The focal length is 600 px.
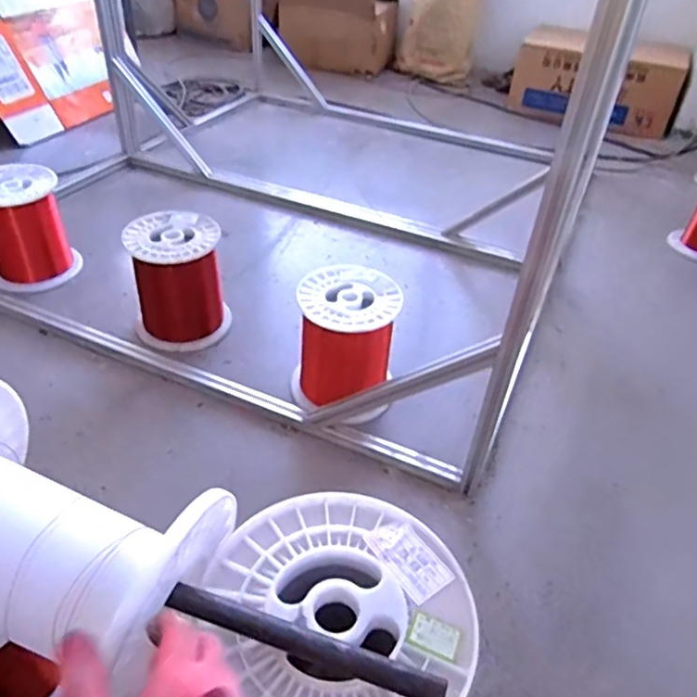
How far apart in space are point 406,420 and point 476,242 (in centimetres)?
69.2

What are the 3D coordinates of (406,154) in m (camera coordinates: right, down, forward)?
(0.212, -0.711, 2.185)

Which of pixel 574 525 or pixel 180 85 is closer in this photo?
pixel 574 525

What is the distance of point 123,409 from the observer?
3.826 feet

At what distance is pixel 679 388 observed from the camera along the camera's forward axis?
52.80 inches

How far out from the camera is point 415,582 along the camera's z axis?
17.83 inches

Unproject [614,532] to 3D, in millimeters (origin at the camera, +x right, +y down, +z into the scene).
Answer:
(450, 310, 1009)

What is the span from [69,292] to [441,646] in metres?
1.302

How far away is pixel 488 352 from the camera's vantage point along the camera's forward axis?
879 millimetres

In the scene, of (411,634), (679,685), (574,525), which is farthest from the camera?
(574,525)

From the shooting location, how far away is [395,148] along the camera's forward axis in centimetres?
221.3

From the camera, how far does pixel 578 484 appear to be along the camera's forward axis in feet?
3.553

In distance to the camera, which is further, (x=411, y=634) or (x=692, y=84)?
(x=692, y=84)

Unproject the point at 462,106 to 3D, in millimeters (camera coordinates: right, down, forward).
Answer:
(505, -1069, 2633)

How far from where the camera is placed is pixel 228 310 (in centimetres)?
136.8

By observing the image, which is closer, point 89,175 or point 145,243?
point 145,243

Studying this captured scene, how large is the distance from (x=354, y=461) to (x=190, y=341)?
469 mm

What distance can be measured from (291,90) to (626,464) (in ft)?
6.823

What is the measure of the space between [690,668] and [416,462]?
0.498 metres

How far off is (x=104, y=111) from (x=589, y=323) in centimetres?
194.2

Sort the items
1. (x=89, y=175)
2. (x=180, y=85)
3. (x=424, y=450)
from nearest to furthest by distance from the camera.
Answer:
(x=424, y=450) → (x=89, y=175) → (x=180, y=85)

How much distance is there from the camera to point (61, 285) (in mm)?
1453

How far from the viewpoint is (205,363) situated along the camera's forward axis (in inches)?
50.81
